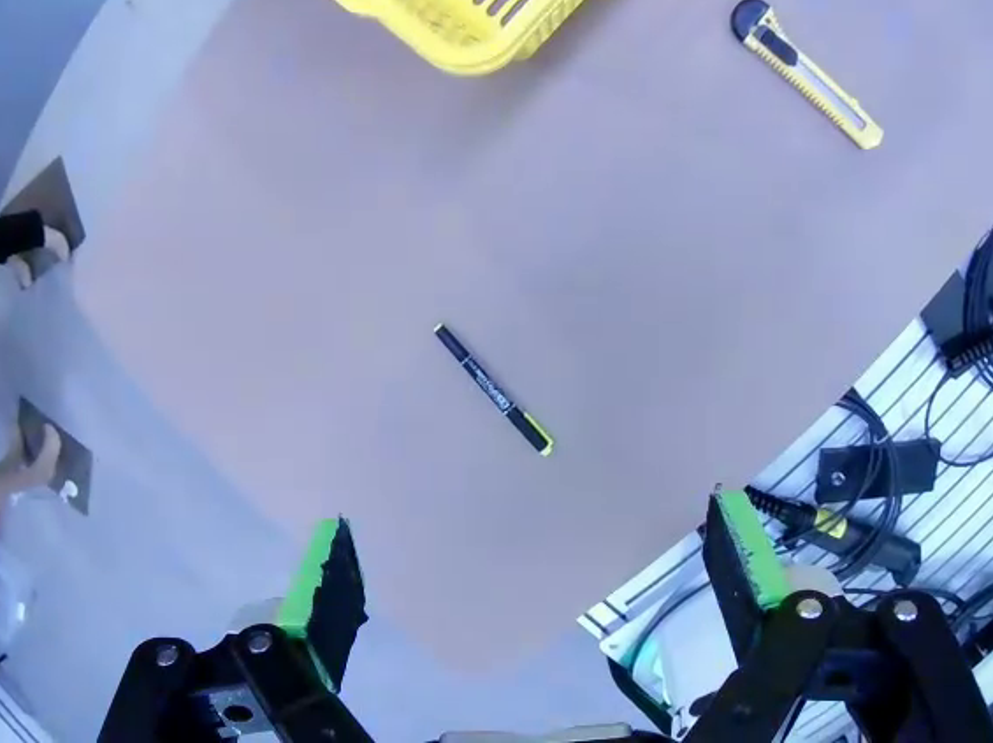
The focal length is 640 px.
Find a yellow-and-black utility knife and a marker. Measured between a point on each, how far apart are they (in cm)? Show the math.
Yellow-and-black utility knife: pixel (758, 30), depth ≈ 39.7 cm
Marker: pixel (528, 425), depth ≈ 49.7 cm
Offset across the image ≈ 33.4 cm
Depth offset = 49.7 − 39.7 = 10.0 cm
Distance = √(offset across the image² + depth offset²) = √(33.4² + 10.0²) = 34.9 cm
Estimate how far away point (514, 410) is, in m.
0.495
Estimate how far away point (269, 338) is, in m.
0.529
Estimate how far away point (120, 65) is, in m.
1.469
